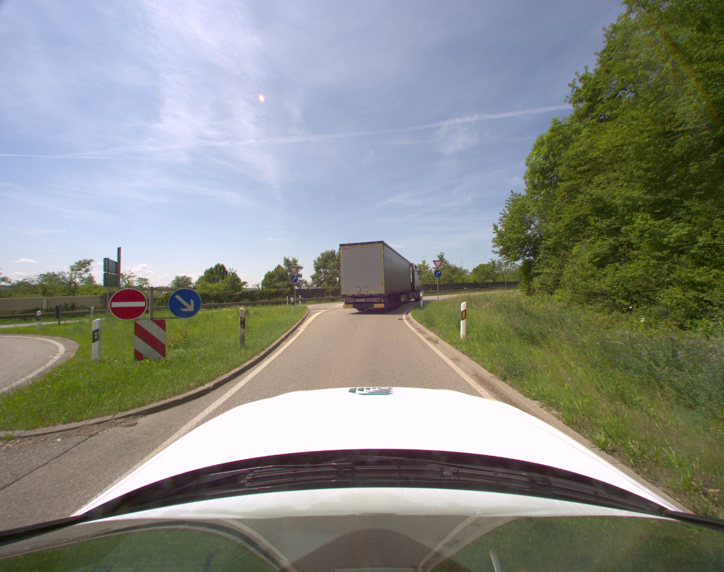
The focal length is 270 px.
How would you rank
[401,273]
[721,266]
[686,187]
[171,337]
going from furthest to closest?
[401,273], [686,187], [721,266], [171,337]

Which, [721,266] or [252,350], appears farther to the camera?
[721,266]

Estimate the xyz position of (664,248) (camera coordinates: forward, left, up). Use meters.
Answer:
(8.20, -9.00, 1.07)

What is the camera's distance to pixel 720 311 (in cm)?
609

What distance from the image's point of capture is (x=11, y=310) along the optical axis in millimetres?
23313

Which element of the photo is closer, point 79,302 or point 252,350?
point 252,350

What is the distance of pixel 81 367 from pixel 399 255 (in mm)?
17730

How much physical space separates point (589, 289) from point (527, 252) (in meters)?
10.5

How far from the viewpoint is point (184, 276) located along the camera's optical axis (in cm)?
5273

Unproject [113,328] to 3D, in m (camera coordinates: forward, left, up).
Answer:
(11.62, 10.88, -1.85)

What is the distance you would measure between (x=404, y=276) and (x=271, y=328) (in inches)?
611

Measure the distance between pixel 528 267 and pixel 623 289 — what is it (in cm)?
1196

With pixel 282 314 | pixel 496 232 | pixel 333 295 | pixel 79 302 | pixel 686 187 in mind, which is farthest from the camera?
pixel 333 295

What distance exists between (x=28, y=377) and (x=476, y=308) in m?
13.7

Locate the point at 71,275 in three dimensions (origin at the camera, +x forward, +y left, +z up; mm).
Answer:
(28975, 31653, 940)

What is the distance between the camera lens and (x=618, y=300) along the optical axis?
9.95m

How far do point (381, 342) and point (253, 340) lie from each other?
11.3 ft

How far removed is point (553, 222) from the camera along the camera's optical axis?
59.3 ft

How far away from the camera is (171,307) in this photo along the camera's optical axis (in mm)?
5413

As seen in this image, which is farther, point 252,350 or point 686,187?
point 686,187

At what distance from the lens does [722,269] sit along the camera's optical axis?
6.60 m

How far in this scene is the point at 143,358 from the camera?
5292 millimetres

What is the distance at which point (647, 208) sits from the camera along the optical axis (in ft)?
28.5
